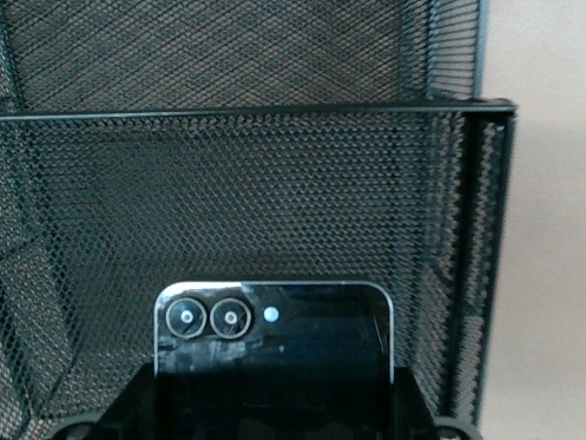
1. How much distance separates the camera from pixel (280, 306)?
Maybe 14.2 cm.
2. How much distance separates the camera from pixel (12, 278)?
Maybe 27.6 cm.
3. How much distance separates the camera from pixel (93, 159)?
Maybe 29.9 cm.
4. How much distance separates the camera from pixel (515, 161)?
Maybe 30.6 cm.
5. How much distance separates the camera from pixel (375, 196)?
Maybe 31.0 cm.
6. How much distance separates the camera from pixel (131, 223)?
Maybe 31.3 cm.
